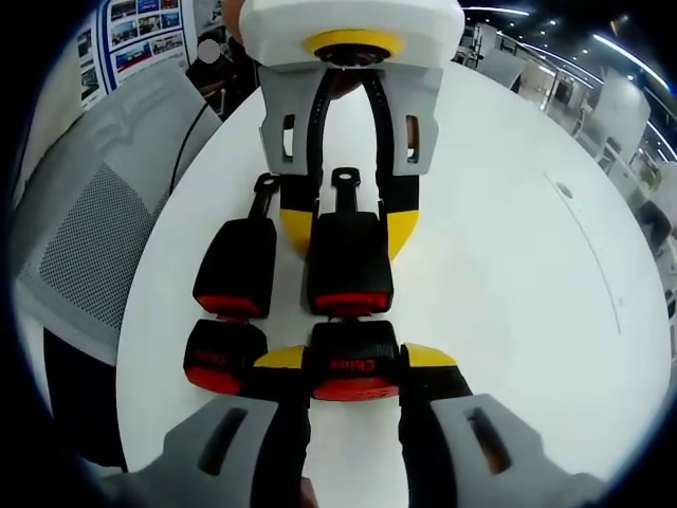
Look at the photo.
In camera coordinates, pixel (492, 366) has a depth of 12.2 centimetres.
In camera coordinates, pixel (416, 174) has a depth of 11.5 centimetres.
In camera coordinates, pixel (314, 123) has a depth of 9.9 centimetres.
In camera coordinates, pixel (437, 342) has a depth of 13.6 centimetres.
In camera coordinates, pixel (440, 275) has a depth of 16.4 centimetres.
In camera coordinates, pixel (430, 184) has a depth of 21.8 centimetres.
